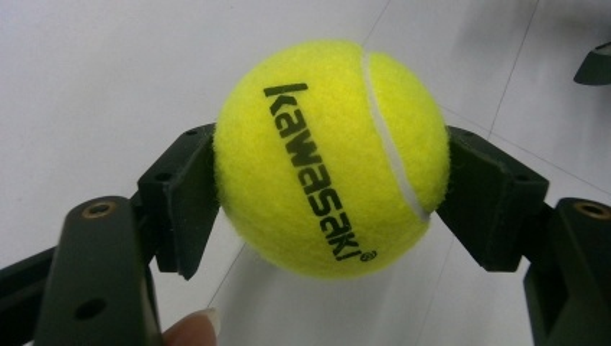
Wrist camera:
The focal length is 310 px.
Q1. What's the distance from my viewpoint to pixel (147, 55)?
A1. About 7 inches

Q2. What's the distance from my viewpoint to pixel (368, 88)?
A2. About 3 inches

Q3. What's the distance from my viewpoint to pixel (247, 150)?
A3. About 3 inches

